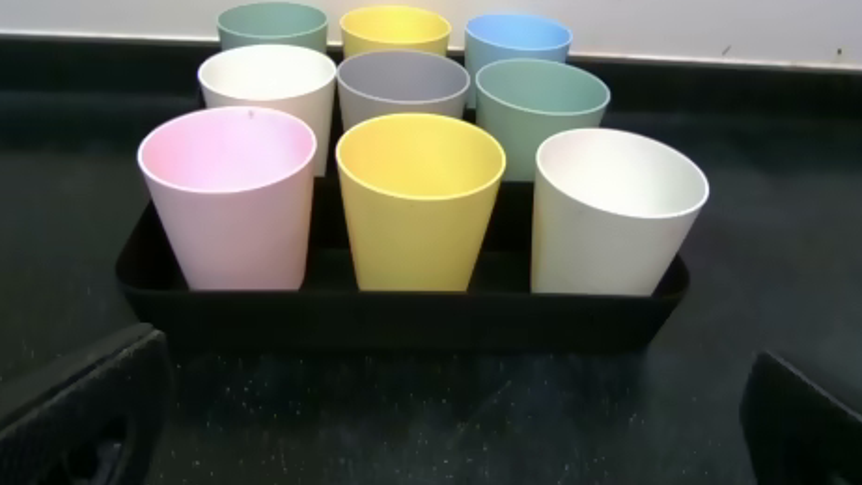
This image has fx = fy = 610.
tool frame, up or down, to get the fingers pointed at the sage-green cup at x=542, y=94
Down.
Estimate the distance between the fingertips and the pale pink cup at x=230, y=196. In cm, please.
About 16.2 centimeters.
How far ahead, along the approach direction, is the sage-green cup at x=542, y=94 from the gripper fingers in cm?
About 28.5 centimeters.
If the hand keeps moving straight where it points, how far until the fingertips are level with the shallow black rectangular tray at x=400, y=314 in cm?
About 14.4 centimeters.
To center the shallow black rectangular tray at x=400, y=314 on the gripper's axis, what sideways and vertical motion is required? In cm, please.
2.1 centimeters to the left / 9.6 centimeters down.
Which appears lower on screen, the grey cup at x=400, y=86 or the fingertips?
The fingertips.
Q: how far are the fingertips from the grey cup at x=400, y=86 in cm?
About 29.0 centimeters.
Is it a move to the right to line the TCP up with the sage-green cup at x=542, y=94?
Yes.
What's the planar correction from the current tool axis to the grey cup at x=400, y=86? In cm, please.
3.4 centimeters to the left / 3.6 centimeters down.
